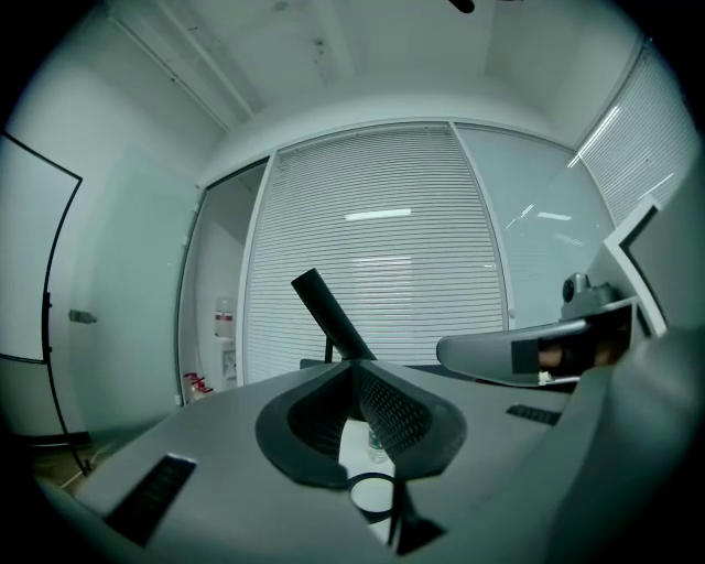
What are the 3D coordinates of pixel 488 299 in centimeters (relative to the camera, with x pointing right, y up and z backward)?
(54.4, -7.1, -56.2)

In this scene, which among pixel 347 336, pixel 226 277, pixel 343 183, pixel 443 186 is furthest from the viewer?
pixel 226 277

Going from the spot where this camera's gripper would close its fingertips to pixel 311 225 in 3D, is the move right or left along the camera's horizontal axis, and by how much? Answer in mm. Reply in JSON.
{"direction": "left", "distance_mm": 218}

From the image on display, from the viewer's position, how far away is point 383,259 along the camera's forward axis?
682mm

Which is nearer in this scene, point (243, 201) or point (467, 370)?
point (467, 370)

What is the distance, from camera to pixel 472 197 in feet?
2.12

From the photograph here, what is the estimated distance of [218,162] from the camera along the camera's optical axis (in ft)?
3.70

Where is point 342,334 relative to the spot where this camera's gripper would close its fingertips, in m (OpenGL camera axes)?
(-0.026, -0.027, -0.134)

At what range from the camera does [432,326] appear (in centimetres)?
59.3

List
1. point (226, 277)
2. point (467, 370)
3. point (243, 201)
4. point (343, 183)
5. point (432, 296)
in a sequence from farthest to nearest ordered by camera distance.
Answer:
point (226, 277) → point (243, 201) → point (343, 183) → point (432, 296) → point (467, 370)

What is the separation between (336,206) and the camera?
2.550ft

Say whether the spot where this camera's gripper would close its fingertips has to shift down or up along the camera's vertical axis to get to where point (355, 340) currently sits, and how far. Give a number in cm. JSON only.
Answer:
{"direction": "down", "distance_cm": 3.9}

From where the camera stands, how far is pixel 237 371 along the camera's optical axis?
0.68 m

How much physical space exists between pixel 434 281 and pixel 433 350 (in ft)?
0.89

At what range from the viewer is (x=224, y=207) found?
1.29 metres

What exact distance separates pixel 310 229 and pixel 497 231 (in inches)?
33.86

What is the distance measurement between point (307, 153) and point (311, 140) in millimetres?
115

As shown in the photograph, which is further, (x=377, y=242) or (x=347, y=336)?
(x=377, y=242)

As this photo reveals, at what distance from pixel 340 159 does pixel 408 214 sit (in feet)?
1.78

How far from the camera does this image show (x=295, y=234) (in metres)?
0.79

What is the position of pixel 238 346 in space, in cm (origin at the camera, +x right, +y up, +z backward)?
(-58.2, -32.9, -71.1)

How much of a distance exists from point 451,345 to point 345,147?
116.0cm

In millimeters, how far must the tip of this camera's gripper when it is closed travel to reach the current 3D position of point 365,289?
568

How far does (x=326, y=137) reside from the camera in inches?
34.77

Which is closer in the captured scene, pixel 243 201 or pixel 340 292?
pixel 340 292

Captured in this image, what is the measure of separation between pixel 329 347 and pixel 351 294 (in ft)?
1.44

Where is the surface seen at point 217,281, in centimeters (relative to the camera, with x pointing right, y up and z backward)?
(-141.8, 0.1, -145.0)
